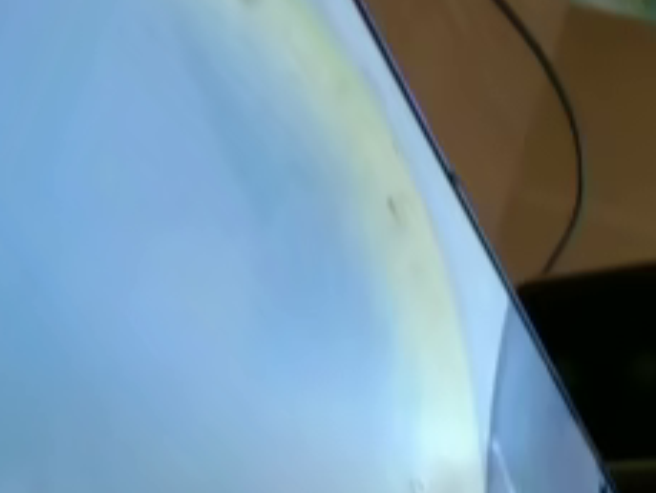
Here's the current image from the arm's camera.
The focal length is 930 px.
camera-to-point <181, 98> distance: 7.7 cm.
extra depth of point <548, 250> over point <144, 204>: 89.7 cm.
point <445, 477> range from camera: 10.0 cm.
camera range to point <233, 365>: 7.8 cm.
